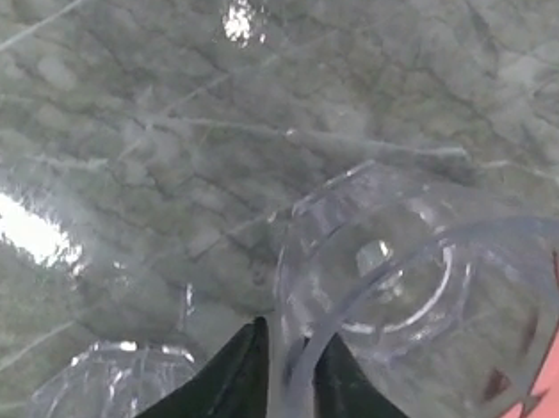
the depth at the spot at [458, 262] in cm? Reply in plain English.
That's 22.0 cm.
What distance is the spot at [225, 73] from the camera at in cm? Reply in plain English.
The depth is 19.6 cm.
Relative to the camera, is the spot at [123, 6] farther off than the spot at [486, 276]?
No
